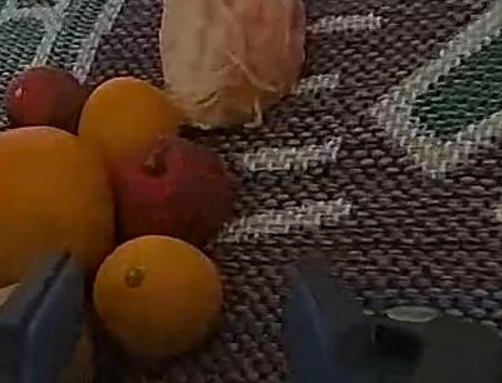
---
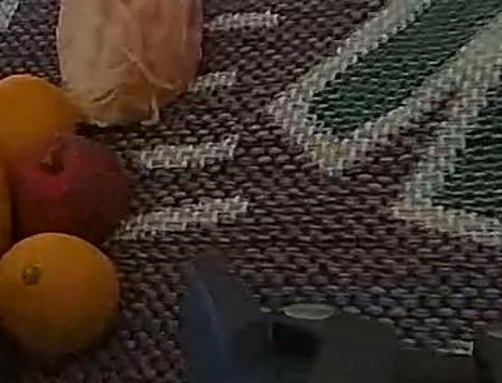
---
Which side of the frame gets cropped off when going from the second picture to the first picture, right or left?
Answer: right
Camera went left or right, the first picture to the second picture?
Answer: right
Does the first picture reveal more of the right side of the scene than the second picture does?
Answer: no
